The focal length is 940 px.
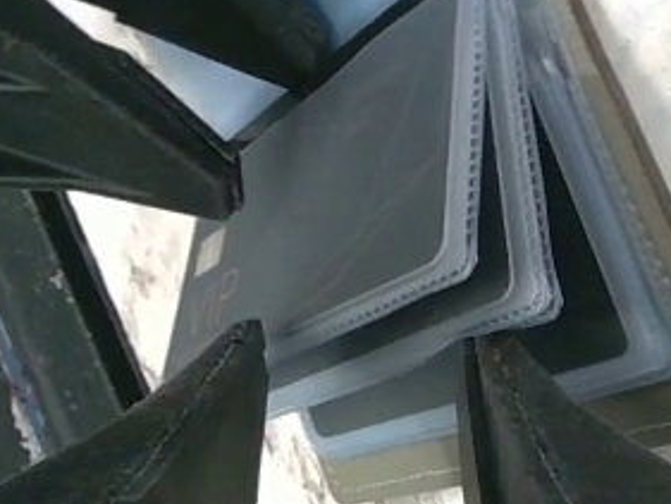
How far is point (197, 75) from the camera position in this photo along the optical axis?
0.681 ft

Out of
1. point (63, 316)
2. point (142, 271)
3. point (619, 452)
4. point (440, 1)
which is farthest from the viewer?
point (63, 316)

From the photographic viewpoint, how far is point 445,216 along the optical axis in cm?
13.0

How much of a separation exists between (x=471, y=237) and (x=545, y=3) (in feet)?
0.148

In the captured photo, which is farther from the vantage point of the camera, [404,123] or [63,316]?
[63,316]

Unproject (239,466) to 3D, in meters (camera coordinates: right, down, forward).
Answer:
(-0.012, 0.028, 0.124)

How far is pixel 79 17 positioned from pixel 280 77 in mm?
93

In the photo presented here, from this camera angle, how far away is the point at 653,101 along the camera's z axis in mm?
140

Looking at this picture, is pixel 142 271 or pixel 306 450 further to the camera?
pixel 142 271

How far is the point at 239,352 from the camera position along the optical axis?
0.132 m

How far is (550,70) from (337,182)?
0.131 ft

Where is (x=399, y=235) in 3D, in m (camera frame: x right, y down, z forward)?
(0.010, -0.002, 0.137)

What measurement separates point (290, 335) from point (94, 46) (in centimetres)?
5.5

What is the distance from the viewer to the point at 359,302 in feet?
0.459

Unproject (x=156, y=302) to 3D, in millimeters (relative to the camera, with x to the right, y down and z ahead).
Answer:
(-49, 14, 265)

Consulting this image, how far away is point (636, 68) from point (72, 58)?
86mm

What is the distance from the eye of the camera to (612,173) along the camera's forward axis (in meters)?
0.144

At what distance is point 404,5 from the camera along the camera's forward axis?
15.8 cm

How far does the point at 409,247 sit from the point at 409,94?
29 millimetres

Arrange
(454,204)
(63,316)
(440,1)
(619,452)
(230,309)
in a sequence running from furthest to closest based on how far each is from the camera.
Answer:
(63,316) > (230,309) > (440,1) > (454,204) > (619,452)

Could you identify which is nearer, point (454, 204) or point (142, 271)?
point (454, 204)

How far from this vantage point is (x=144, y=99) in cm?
15.2

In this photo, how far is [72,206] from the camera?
29.7 centimetres
